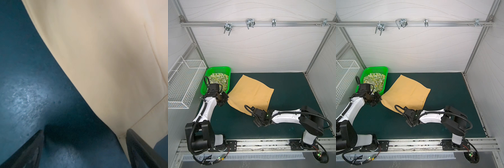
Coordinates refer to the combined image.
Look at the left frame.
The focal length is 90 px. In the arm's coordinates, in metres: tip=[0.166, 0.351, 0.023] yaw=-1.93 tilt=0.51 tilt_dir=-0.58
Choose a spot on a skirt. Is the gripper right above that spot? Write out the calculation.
Skirt: at (121, 58)
Going straight down, the gripper lands at: (81, 129)
Gap right in the image ≈ 0.048 m
Gap up in the image ≈ 0.077 m
Image right, in the arm's axes = (cos(yaw), sin(yaw)) = (cos(-1.93), sin(-1.93)) = (-0.352, -0.936)
Image up, in the arm's axes = (-sin(yaw), cos(yaw)) = (0.936, -0.352)
Move = gap right × image right + gap up × image up = 0.048 × (-0.352, -0.936) + 0.077 × (0.936, -0.352) = (0.055, -0.072) m
New position = tip + move = (0.166, 0.351) + (0.055, -0.072) = (0.221, 0.279) m
Distance to move = √(0.055² + (-0.072)²) = 0.091 m
Lined up (within 0.02 m)? 0.091 ≥ 0.02, so no
